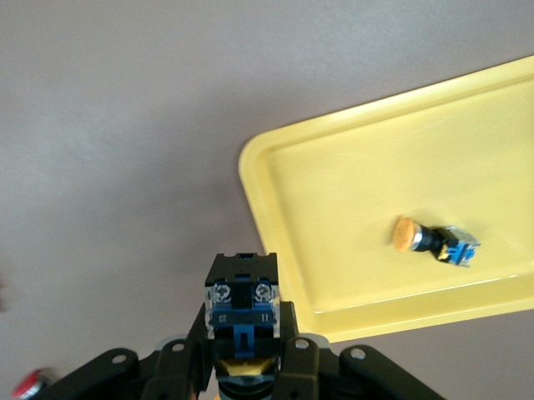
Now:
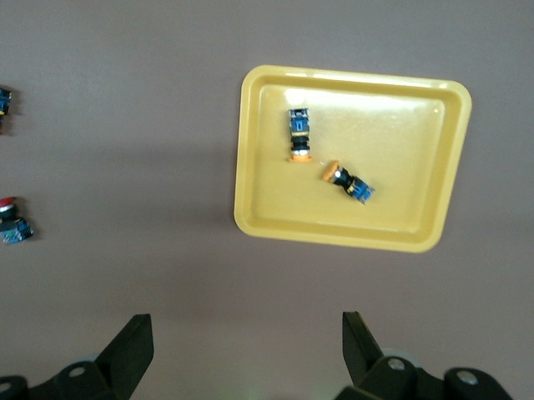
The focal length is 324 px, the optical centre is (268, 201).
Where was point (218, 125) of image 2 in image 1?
[229, 223]
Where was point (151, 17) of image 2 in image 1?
[89, 123]
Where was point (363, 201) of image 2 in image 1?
[465, 263]
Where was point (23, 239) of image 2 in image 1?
out of view
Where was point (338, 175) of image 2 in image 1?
[418, 239]
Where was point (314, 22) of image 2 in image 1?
[309, 39]
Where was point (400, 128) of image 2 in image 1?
[491, 140]
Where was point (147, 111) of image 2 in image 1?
[135, 236]
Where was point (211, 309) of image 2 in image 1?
out of view
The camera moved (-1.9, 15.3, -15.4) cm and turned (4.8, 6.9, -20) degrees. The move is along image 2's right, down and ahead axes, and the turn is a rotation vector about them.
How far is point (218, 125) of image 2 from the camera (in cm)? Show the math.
Same point in image 1: (229, 223)
Lens distortion: small
Corrected for the turn = (229, 223) rotated by (-4.8, -6.9, 20) degrees = (179, 229)
Disparity in y = 229 - 125 = 104 px
Pixels from centre = 229 - 201 = 28 px
Depth = (focal length * move down - pixels from centre * move ahead) / disparity = (324 * 15.3 - 28 * (-15.4)) / 104 = (4957.2 - (-431.2)) / 104 = 5388.4 / 104 = 51.8 cm
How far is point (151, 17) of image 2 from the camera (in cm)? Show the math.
Same point in image 1: (89, 123)
Lens distortion: small
Corrected for the turn = (89, 123) rotated by (-4.8, -6.9, 20) degrees = (76, 81)
Disparity in x = 76 - 151 = -75 px
Pixels from centre = 76 - 268 = -192 px
Depth = (focal length * move right - pixels from centre * move ahead) / disparity = (324 * (-1.9) - (-192) * (-15.4)) / (-75) = (-615.6 - 2956.8) / (-75) = -3572.4 / (-75) = 47.6 cm
